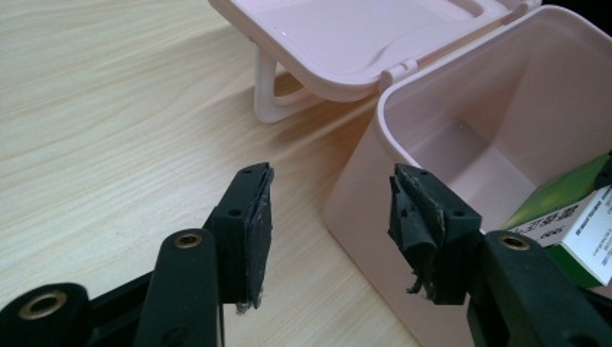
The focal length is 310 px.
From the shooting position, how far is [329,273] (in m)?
0.23

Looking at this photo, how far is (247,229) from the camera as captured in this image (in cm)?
7.5

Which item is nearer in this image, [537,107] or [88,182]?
[88,182]

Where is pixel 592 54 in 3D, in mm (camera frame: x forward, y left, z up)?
(231, -212, 88)

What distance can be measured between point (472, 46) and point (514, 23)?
5.1cm

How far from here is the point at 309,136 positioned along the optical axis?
287 mm

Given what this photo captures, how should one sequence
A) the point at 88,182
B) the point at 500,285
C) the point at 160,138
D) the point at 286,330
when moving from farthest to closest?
the point at 160,138
the point at 88,182
the point at 286,330
the point at 500,285

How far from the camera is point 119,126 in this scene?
254 millimetres

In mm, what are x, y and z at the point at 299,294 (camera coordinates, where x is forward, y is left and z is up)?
(220, 5, -84)

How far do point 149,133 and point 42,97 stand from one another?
0.298ft

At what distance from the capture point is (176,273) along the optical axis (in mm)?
60

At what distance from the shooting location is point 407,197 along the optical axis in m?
0.10

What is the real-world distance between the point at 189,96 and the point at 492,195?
11.68 inches

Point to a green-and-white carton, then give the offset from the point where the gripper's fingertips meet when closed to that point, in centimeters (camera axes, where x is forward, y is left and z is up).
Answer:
(570, 217), offset (7.1, -14.8, -1.9)

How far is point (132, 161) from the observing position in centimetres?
24.2

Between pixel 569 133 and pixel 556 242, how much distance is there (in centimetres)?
14.8

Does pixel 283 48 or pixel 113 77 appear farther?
pixel 113 77

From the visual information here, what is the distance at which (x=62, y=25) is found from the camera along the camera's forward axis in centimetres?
29.3
